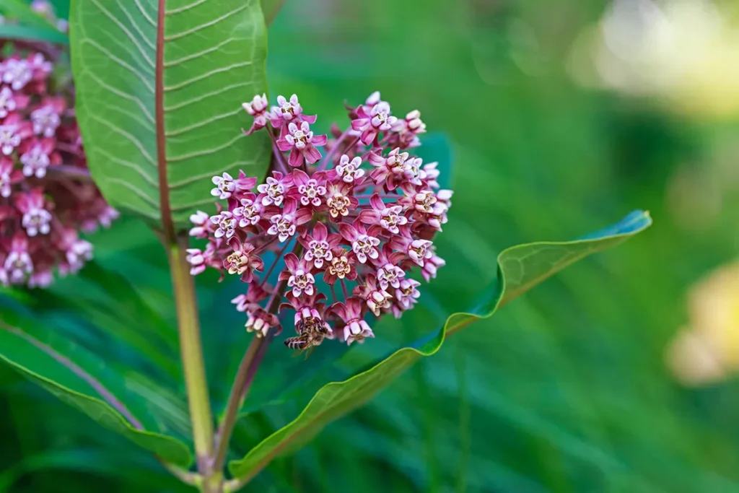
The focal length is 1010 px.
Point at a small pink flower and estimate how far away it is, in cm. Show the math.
Pixel: (383, 215)
Endpoints: (365, 209), (406, 223)
Size in pixels = √((406 - 365)² + (223 - 209)²) = 43 px
Physical size ≈ 1.2 cm
Depth = focal length · physical size / size in pixels = 1010 · 1.2 / 43 = 28.2 cm
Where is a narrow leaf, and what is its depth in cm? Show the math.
Pixel: (386, 371)
Endpoints: (232, 471), (640, 211)
Size in pixels = √((640 - 232)² + (471 - 211)²) = 484 px
Physical size ≈ 14.2 cm
Depth = focal length · physical size / size in pixels = 1010 · 14.2 / 484 = 29.6 cm
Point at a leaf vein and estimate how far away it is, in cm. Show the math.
Pixel: (206, 75)
Endpoints: (164, 90), (250, 61)
Size in pixels = √((250 - 164)² + (90 - 61)²) = 91 px
Physical size ≈ 2.7 cm
Depth = focal length · physical size / size in pixels = 1010 · 2.7 / 91 = 30.0 cm
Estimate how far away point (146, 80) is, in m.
0.305
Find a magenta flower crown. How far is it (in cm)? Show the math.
Pixel: (328, 223)
Endpoints: (237, 307), (425, 130)
Size in pixels = √((425 - 237)² + (307 - 130)²) = 258 px
Physical size ≈ 7.5 cm
Depth = focal length · physical size / size in pixels = 1010 · 7.5 / 258 = 29.4 cm
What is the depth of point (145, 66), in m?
0.303
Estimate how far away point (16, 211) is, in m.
0.331
